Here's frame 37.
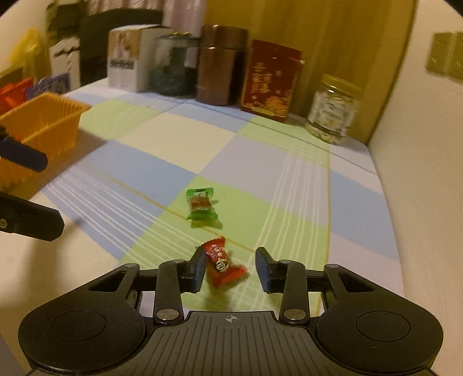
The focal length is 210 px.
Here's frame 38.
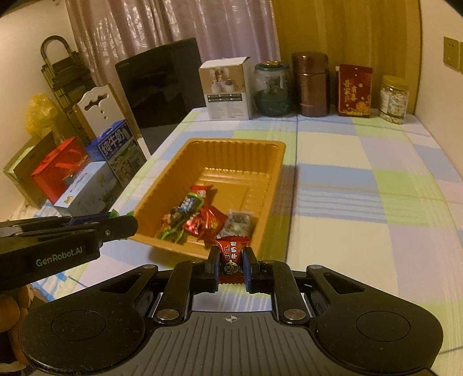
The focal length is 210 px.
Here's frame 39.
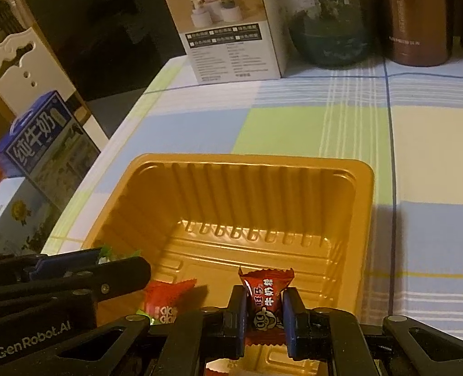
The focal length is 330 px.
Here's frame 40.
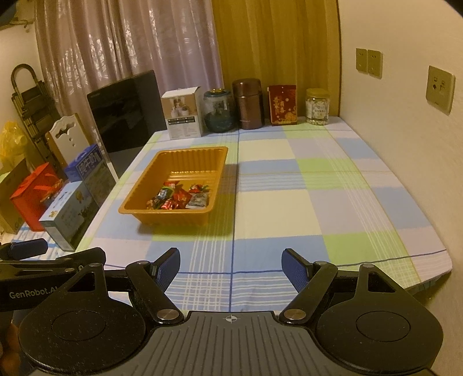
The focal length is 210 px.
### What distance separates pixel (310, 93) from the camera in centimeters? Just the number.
73.7

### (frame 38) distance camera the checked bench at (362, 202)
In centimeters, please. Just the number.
33.8

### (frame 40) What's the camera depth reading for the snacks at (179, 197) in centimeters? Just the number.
46.0

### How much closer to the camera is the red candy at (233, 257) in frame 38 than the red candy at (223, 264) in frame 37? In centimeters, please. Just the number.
2.9

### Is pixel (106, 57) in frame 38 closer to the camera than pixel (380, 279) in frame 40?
No.

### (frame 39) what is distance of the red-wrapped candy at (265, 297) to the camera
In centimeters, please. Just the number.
13.1

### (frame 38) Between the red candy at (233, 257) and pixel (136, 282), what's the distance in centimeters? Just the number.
7.1

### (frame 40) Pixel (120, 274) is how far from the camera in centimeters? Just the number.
8.1

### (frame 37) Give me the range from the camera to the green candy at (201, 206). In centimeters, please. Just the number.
20.8

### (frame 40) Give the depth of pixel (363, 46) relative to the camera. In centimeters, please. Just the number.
49.0

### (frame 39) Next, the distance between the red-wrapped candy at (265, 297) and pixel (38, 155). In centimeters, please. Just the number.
78.1

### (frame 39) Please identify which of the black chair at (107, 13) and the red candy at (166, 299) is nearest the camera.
red candy

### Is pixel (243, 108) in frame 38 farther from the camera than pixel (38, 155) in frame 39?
No.

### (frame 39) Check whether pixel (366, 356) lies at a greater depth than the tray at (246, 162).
No.

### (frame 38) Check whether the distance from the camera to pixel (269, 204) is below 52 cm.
Yes.

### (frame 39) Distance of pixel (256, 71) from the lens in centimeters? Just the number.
46.3

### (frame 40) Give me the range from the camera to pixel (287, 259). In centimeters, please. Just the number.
11.8

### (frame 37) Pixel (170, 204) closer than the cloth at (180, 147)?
Yes.

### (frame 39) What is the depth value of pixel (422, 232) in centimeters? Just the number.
24.4

